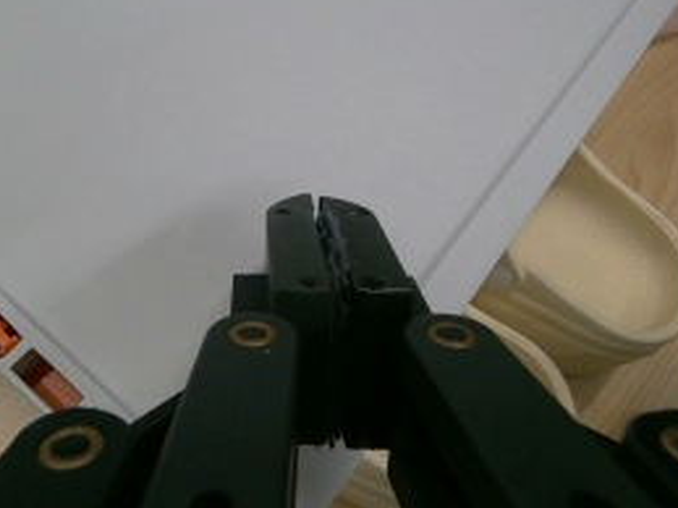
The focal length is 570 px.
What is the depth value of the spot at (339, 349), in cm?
8.0 centimeters.
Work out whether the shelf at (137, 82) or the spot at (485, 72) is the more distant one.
The spot at (485, 72).
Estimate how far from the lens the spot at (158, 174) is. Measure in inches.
4.1 inches.
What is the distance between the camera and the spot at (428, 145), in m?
0.125 meters.
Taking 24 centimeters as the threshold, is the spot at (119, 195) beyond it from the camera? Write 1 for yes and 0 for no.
0
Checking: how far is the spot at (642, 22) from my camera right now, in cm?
16.8 centimeters.
